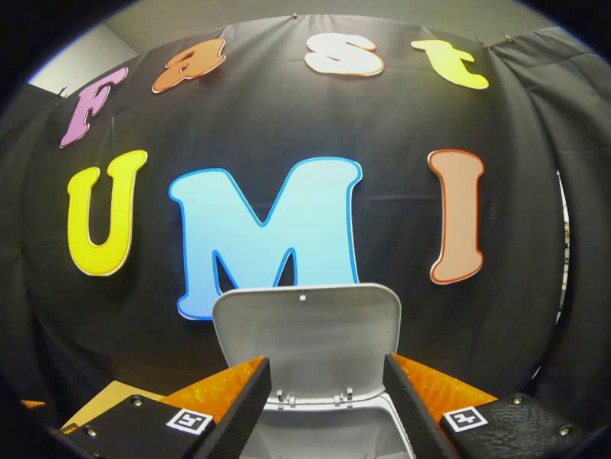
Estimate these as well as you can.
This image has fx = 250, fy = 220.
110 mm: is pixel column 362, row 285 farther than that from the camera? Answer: Yes
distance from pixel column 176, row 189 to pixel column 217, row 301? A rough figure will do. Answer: 292 mm
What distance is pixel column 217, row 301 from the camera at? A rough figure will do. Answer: 217 mm
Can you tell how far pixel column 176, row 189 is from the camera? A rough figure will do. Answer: 405 mm
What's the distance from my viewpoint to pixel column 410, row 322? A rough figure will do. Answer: 422 mm
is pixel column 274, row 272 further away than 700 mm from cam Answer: No
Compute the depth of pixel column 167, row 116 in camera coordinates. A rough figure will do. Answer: 434 mm
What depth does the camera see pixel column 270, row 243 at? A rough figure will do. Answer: 394 mm
